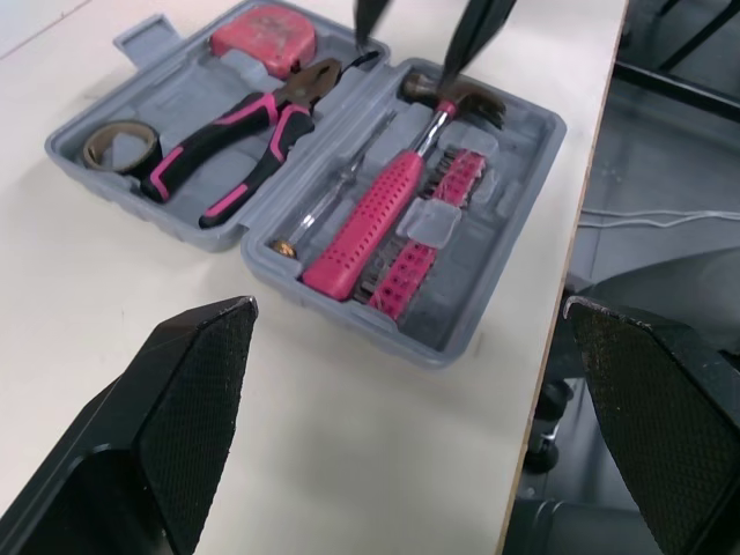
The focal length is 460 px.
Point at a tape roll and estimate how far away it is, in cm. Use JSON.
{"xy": [98, 141], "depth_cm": 25.8}
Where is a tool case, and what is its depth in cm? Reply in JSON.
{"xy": [183, 86], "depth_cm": 29.2}
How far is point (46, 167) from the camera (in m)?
0.256
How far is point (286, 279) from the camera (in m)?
0.219
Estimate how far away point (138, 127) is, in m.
0.267
